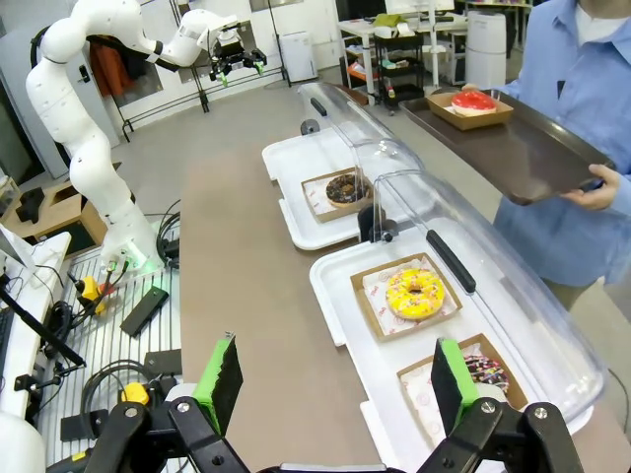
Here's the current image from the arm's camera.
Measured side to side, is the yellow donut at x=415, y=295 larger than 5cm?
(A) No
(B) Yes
B

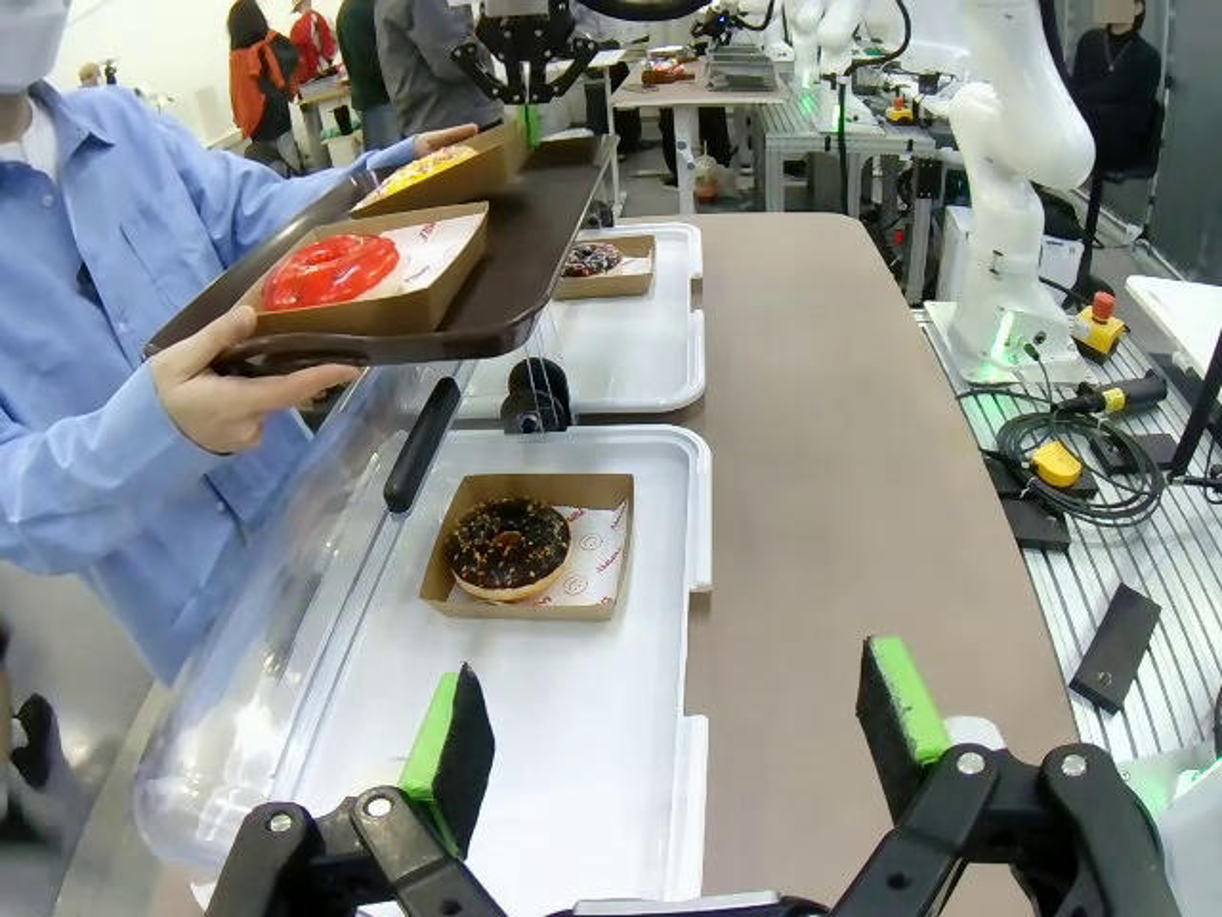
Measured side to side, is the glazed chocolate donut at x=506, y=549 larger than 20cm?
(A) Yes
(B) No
B

